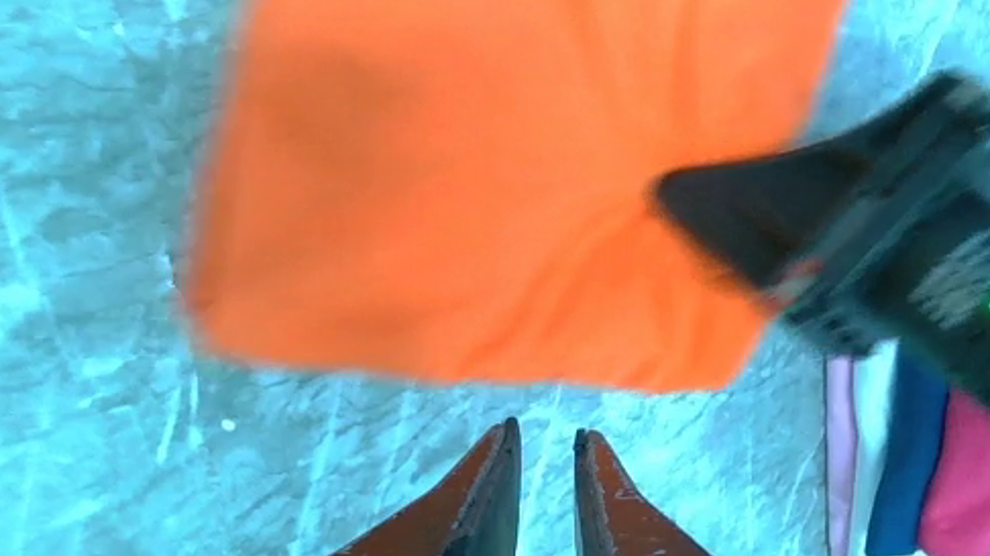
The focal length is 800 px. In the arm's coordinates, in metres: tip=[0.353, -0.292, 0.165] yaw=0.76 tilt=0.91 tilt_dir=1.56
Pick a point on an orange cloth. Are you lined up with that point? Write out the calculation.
Orange cloth: pixel (491, 39)
Where the gripper would land, going straight down: (260, 311)
Gap right in the image ≈ 0.086 m
Gap up in the image ≈ 0.086 m
Image right, in the arm's axes = (cos(yaw), sin(yaw)) = (cos(0.76), sin(0.76)) = (0.725, 0.689)
Image up, in the arm's axes = (-sin(yaw), cos(yaw)) = (-0.689, 0.725)
Move = gap right × image right + gap up × image up = 0.086 × (0.725, 0.689) + 0.086 × (-0.689, 0.725) = (0.003, 0.122) m
New position = tip + move = (0.353, -0.292) + (0.003, 0.122) = (0.356, -0.170) m
Length of the move = √(0.003² + 0.122²) = 0.122 m
Lined up (within 0.02 m)? 0.122 ≥ 0.02, so no
